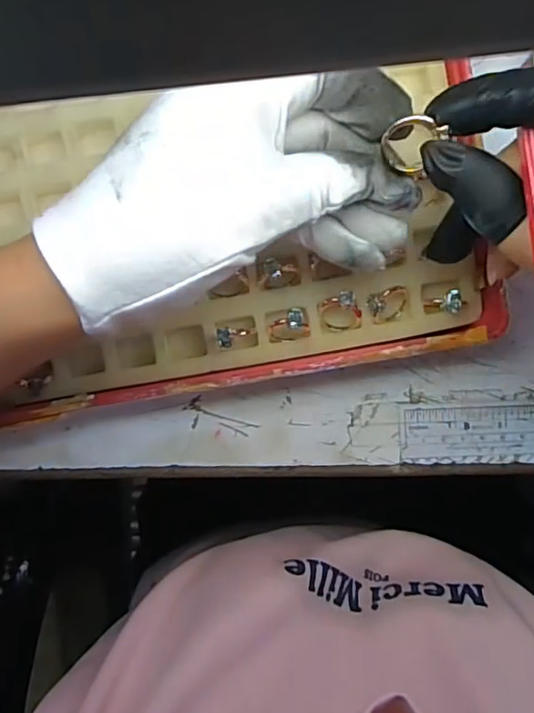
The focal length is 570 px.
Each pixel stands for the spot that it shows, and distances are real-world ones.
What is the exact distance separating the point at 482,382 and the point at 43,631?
1.484 feet

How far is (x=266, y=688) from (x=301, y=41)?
14.60 inches

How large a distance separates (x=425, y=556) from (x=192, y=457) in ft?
0.454

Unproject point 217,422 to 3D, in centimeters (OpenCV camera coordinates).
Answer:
(-2.6, 3.4, 29.3)

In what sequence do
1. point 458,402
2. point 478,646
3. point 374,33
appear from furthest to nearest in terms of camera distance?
point 374,33, point 458,402, point 478,646

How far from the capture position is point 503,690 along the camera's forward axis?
0.237 m

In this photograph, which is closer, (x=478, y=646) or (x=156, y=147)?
(x=156, y=147)

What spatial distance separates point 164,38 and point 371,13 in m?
0.134

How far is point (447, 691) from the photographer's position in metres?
0.239

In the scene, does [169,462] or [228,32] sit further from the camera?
[228,32]

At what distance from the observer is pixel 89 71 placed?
331 mm

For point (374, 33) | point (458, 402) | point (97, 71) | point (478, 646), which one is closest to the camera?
point (478, 646)

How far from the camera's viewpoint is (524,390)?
0.289 m

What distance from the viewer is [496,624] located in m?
0.263

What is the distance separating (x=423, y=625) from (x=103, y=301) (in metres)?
0.207

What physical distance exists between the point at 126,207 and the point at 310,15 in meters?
0.271

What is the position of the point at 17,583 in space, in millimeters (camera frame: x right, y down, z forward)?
(-212, 192, 484)

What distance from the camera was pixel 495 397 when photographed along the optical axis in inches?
11.41

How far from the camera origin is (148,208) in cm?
17.0

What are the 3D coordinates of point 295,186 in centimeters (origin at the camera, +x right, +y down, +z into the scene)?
(1.0, -5.7, 19.0)

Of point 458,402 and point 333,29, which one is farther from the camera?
point 333,29

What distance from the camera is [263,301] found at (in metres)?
0.270

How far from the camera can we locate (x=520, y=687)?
0.238 metres
